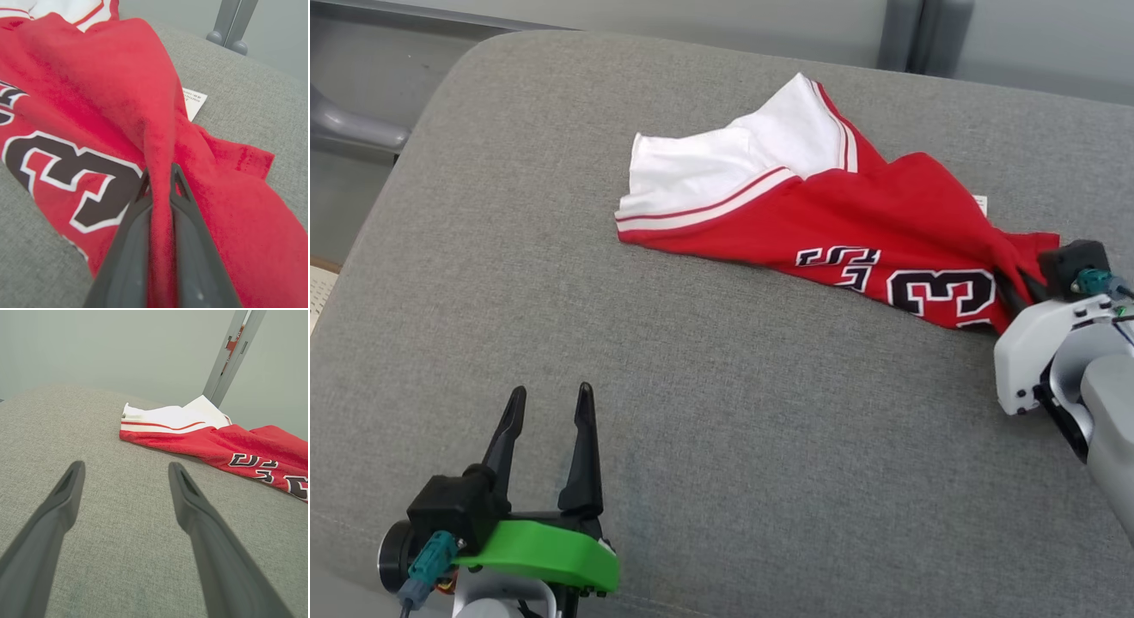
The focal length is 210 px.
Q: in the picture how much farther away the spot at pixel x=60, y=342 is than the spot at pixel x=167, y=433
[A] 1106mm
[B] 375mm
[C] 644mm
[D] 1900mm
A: [B]
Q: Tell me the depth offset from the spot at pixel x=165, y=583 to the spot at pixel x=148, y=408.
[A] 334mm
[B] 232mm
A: [B]
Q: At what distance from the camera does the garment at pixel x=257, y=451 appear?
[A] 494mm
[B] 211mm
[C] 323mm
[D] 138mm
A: [C]
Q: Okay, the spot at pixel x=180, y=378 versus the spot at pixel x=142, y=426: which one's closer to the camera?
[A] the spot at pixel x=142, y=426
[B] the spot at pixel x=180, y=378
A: [A]
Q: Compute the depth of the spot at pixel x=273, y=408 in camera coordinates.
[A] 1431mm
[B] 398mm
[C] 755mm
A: [C]
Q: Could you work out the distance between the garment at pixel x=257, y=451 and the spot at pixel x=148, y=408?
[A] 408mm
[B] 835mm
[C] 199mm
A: [C]
